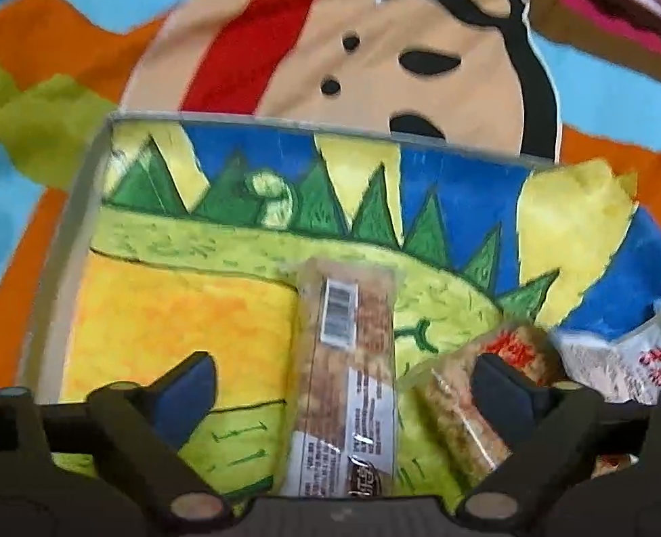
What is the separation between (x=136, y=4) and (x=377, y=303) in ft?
0.880

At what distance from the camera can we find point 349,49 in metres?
0.316

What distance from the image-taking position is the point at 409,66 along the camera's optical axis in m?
0.328

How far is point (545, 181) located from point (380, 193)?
123 millimetres

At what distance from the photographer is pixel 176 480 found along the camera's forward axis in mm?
67

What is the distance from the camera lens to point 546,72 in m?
0.359

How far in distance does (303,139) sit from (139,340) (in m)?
0.146

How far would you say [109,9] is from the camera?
28.9 centimetres

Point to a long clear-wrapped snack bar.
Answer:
(349, 351)

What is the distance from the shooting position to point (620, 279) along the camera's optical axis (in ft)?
0.958

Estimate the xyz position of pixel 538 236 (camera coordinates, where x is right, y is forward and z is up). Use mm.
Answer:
(135, 307, 20)

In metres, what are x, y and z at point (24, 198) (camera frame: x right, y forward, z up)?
(-0.149, 0.210, 0.032)

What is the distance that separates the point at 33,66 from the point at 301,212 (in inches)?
7.33

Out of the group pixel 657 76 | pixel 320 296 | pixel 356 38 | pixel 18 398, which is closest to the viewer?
pixel 18 398

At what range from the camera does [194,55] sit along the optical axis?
0.947 feet

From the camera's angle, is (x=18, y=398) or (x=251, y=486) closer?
(x=18, y=398)

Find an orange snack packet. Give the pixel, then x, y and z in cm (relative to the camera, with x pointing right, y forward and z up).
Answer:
(452,409), at (4.8, 19.2, -5.7)

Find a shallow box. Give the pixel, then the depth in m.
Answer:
(74, 244), 0.207 m

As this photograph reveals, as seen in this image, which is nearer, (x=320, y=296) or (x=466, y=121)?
(x=320, y=296)

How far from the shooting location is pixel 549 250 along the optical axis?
30.3 cm
